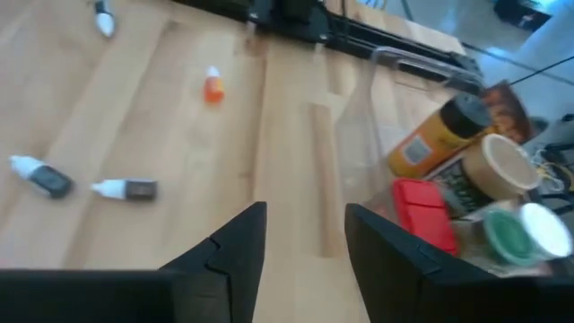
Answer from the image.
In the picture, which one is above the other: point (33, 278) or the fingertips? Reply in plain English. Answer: The fingertips appear above point (33, 278) in the picture.
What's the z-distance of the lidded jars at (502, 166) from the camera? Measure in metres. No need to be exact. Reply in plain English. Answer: Approximately 0.25 m.
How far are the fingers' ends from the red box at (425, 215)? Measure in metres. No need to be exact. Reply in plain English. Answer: I estimate 0.16 m.
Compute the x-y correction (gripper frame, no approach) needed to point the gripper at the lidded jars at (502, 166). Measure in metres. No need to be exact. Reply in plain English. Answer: Move the gripper 0.18 m to the right and 0.03 m down.
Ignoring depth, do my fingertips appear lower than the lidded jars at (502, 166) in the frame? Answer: Yes.
